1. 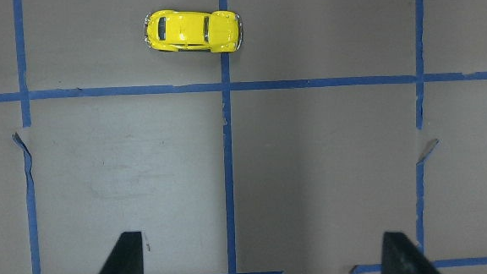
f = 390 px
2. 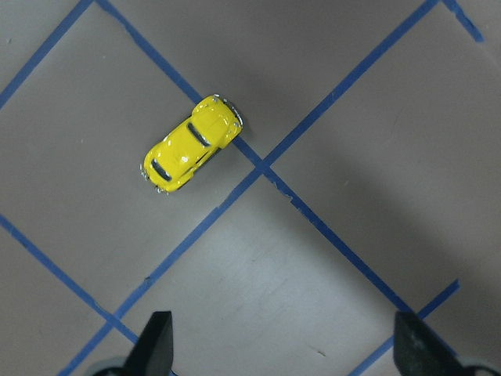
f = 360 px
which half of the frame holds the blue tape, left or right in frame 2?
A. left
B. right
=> A
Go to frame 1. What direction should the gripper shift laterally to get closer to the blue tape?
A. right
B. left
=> B
